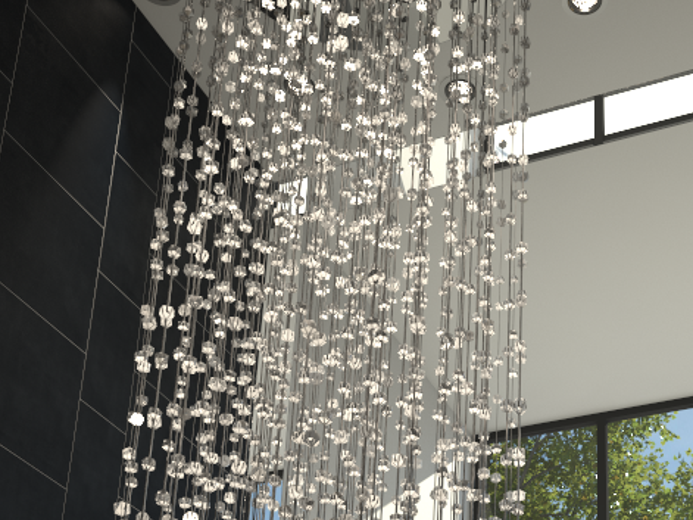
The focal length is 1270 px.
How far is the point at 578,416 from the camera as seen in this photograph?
8.25 metres

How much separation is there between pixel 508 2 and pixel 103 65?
5.40 ft

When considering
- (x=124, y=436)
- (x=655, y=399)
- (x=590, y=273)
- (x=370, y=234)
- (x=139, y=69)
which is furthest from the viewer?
(x=655, y=399)

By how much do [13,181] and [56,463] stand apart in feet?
3.21

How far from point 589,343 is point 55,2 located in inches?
140

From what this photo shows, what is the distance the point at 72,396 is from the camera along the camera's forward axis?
481 cm

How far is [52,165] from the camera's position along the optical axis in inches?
201

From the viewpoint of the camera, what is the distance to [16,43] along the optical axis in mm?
5123

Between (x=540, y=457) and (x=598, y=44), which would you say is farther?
(x=540, y=457)

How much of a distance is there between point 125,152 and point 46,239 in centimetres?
75

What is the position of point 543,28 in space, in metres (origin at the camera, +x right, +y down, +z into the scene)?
(0.84, -0.93, 5.83)

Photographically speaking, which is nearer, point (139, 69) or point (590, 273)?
point (139, 69)

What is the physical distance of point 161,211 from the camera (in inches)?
177

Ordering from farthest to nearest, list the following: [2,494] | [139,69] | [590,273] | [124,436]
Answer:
[590,273], [139,69], [124,436], [2,494]

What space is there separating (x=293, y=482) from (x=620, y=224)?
9.91 feet

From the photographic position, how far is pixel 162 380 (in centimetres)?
537

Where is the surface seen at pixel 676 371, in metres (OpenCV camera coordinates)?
(1.99, 0.62, 7.76)

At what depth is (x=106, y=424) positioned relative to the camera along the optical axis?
16.2 feet

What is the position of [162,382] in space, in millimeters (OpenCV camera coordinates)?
(-748, 489, 5367)

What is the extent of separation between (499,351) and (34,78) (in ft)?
11.3

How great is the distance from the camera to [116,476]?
491 centimetres

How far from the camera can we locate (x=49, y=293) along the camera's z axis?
4869mm
